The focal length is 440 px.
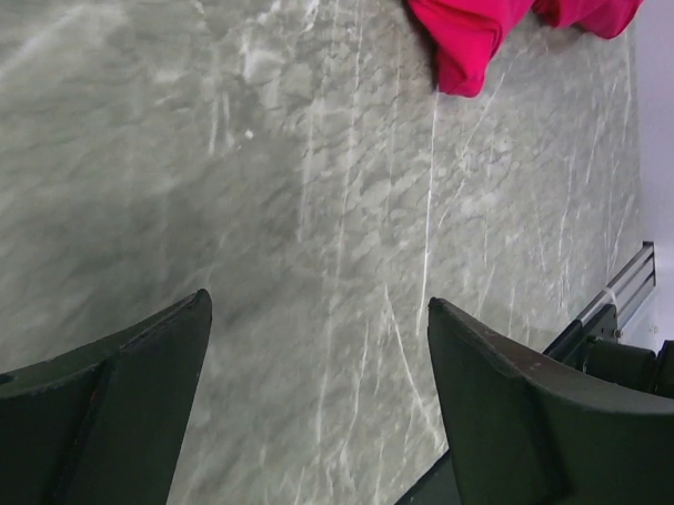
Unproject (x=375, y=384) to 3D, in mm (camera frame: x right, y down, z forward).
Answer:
(25, 84, 274)

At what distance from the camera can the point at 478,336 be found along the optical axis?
0.347ft

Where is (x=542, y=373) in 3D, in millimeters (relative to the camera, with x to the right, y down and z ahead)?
(40, 23, 84)

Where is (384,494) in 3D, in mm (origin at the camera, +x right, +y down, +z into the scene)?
(32, 161, 287)

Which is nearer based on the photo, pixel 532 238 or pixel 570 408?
pixel 570 408

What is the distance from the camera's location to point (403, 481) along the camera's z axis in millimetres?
299

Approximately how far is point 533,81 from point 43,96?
1.231 ft

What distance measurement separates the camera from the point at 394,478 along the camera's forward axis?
0.293 metres

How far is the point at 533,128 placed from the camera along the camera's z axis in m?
0.389

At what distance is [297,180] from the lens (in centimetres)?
22.6

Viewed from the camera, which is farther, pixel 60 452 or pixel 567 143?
pixel 567 143

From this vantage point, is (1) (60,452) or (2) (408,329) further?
(2) (408,329)

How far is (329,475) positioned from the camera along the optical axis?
9.99 inches

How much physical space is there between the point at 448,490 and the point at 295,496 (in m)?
0.149

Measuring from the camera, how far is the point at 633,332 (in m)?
0.610

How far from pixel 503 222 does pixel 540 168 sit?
3.21 inches

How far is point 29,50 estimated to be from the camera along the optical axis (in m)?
0.150

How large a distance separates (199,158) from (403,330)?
17.1 cm

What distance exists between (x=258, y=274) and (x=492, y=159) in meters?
0.227

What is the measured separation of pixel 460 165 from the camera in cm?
31.9

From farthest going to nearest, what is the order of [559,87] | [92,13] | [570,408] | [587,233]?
[587,233], [559,87], [92,13], [570,408]

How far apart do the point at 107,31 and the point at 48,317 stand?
0.365 feet

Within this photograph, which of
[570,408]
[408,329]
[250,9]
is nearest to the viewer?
[570,408]
